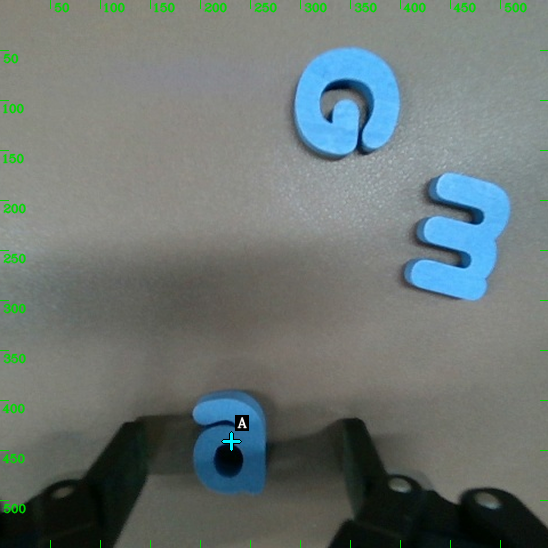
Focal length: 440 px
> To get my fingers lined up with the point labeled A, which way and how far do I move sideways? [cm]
0.3 cm to the left
